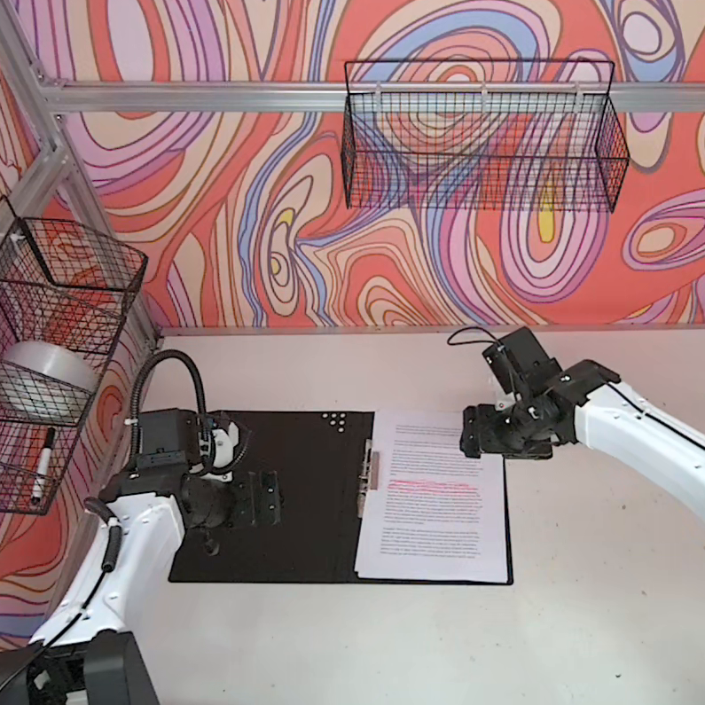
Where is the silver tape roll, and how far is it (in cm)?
(51, 381), 71.3 cm
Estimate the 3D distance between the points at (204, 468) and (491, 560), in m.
0.423
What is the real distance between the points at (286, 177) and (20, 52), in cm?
37.5
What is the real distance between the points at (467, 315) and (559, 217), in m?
0.258
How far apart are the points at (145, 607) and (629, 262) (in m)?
0.979
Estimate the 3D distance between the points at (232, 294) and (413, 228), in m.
0.366
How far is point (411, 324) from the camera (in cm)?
128.3
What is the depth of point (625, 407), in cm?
63.0
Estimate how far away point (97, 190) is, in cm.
103.5
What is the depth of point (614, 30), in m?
0.894
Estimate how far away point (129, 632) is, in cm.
43.9
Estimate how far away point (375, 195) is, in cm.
107.3
